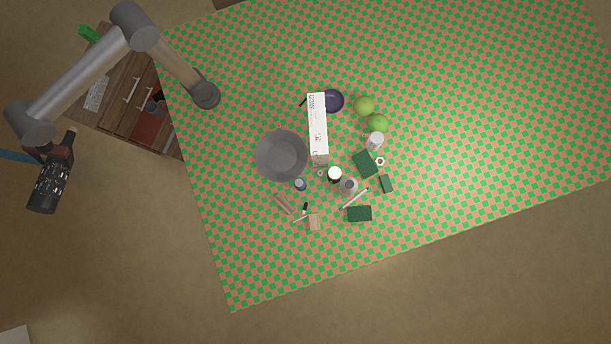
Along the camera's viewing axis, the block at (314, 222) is 1.35 m out.
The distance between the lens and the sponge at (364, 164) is 1.37 m.
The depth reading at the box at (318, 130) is 1.14 m.
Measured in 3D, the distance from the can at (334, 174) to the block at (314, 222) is 0.21 m.
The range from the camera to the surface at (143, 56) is 1.86 m.
